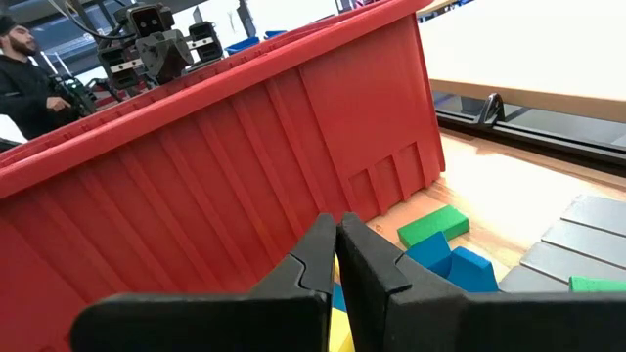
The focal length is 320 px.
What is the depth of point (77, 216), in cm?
22.1
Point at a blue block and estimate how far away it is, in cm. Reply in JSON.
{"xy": [472, 277], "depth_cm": 23.5}
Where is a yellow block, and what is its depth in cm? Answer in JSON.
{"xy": [339, 319], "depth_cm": 23.0}
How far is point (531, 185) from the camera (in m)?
0.32
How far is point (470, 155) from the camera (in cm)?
40.6
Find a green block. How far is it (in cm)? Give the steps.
Location: (446, 220)
Edge pixels: (403, 244), (463, 215)
Size in the image = √((463 - 403)² + (244 - 215)²) = 67 px
True size ≈ 6.3 cm
Distance from the camera = focal length · true size / size in the image = 320 · 6.3 / 67 = 30.1 cm
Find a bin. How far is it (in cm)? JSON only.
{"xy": [163, 197], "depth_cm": 24.3}
